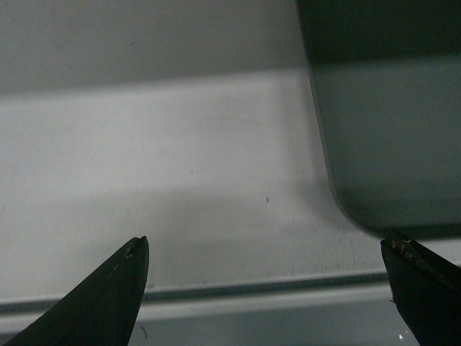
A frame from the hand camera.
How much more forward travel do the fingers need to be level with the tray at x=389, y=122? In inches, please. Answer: roughly 3.4in
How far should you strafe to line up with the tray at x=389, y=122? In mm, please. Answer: 79mm to the right
